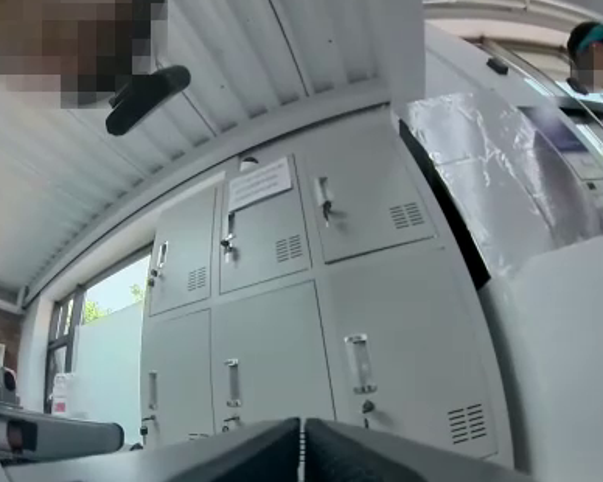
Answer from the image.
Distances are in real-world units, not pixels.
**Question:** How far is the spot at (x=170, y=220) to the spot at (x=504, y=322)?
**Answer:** 1026 mm

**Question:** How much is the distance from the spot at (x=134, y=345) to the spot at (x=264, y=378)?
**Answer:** 1659 mm

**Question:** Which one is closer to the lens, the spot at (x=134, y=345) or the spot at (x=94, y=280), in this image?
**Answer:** The spot at (x=134, y=345)

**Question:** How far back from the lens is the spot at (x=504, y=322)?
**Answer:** 338 mm

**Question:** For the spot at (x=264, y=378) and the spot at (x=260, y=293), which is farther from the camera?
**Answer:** The spot at (x=260, y=293)

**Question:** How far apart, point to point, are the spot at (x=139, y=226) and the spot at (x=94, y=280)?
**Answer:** 1209 mm

